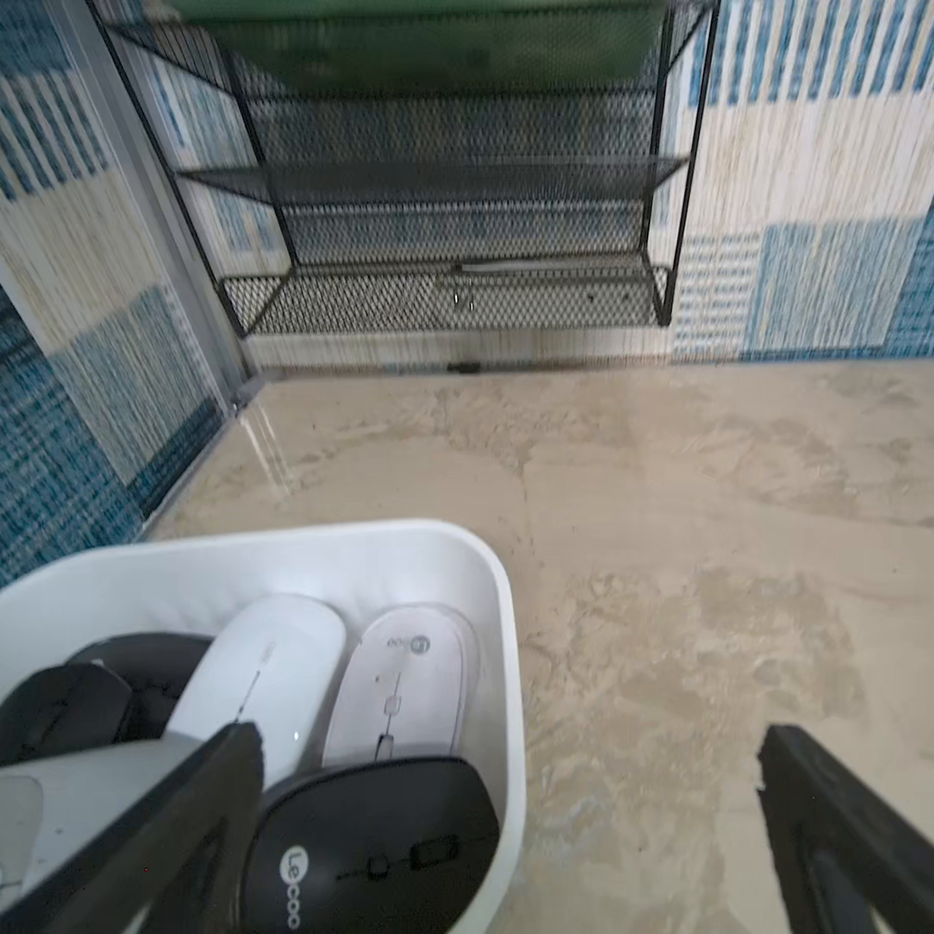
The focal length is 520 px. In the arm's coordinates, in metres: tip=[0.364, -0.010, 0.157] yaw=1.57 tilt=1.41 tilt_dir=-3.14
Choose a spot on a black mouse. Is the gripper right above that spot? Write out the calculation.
Black mouse: at (374, 840)
Spot straight below the gripper: below the image
Error right in the image ≈ -0.055 m
Error up in the image ≈ 0.024 m
Image right, in the arm's axes = (cos(yaw), sin(yaw)) = (cos(1.57), sin(1.57)) = (0.001, 1.000)
Image up, in the arm's axes = (-sin(yaw), cos(yaw)) = (-1.000, 0.001)
Move = error right × image right + error up × image up = -0.055 × (0.001, 1.000) + 0.024 × (-1.000, 0.001) = (-0.024, -0.055) m
Goal = tip + move = (0.364, -0.010) + (-0.024, -0.055) = (0.340, -0.065) m
Distance to move = √((-0.024)² + (-0.055)²) = 0.060 m
Lined up (within 0.02 m)? 0.060 ≥ 0.02, so no
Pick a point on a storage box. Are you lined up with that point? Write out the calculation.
Storage box: at (157, 578)
Spot straight below the gripper: below the image
Error right in the image ≈ -0.185 m
Error up in the image ≈ 0.129 m
Image right, in the arm's axes = (cos(yaw), sin(yaw)) = (cos(1.57), sin(1.57)) = (0.001, 1.000)
Image up, in the arm's axes = (-sin(yaw), cos(yaw)) = (-1.000, 0.001)
Move = error right × image right + error up × image up = -0.185 × (0.001, 1.000) + 0.129 × (-1.000, 0.001) = (-0.129, -0.185) m
Goal = tip + move = (0.364, -0.010) + (-0.129, -0.185) = (0.235, -0.195) m
Distance to move = √((-0.129)² + (-0.185)²) = 0.226 m
Lined up (within 0.02 m)? 0.226 ≥ 0.02, so no
